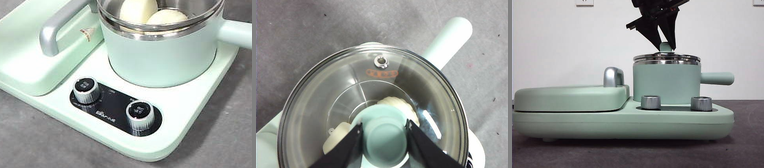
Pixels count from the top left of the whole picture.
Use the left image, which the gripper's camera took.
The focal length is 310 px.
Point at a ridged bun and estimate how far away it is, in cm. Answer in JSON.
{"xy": [166, 16], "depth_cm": 39.4}
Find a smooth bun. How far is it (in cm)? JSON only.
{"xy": [138, 8], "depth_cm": 40.3}
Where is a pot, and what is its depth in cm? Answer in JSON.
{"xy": [171, 53], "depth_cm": 36.1}
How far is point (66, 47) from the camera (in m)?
0.440
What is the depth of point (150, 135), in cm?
36.3
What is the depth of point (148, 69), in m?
0.385
